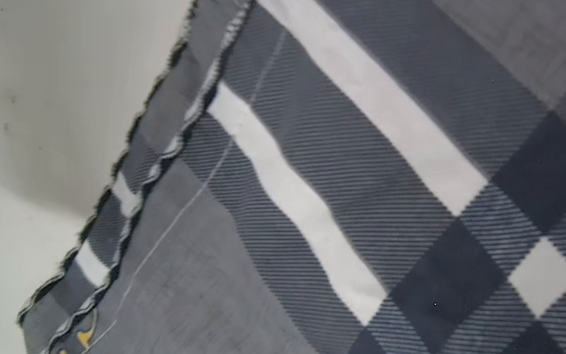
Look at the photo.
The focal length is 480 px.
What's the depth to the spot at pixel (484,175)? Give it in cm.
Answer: 12.4 cm
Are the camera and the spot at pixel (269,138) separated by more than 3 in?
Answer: Yes
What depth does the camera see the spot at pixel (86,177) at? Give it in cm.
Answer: 24.5 cm
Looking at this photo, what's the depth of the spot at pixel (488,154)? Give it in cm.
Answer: 12.4 cm
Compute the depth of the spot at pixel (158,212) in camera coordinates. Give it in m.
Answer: 0.211 m
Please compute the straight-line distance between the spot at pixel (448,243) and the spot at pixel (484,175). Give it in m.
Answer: 0.020 m
